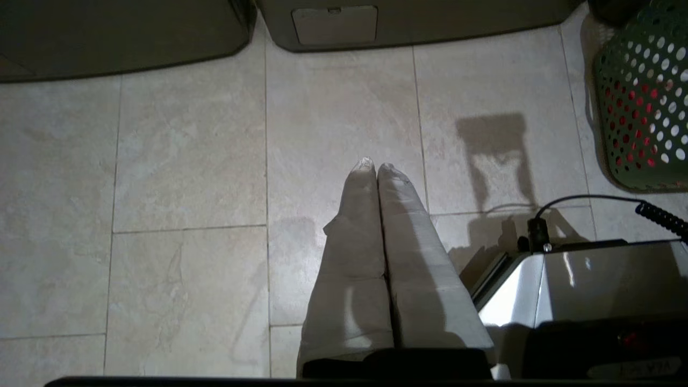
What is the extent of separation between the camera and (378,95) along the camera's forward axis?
78.0 cm

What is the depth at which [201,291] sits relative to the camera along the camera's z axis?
0.72 metres

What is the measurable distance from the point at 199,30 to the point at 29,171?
0.50m

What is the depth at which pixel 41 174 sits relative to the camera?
2.533 feet

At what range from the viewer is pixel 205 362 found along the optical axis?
690 millimetres

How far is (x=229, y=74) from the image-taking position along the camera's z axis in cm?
79.7

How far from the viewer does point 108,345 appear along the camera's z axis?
0.70 m

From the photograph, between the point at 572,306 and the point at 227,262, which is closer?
the point at 572,306

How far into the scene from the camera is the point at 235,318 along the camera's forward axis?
2.308ft

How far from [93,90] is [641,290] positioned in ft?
3.57

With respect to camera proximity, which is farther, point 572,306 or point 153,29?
point 153,29

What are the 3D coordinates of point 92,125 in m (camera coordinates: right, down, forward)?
(-0.566, -0.162, 0.784)

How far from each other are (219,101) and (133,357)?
0.56 metres

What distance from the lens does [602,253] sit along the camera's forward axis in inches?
18.05

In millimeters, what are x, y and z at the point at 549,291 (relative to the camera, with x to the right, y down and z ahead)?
(270, 124, 457)

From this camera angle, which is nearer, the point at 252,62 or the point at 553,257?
the point at 553,257

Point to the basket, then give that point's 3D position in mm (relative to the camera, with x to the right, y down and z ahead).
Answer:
[642,108], at (533, -159, 616)

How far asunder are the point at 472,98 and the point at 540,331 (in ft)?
1.66
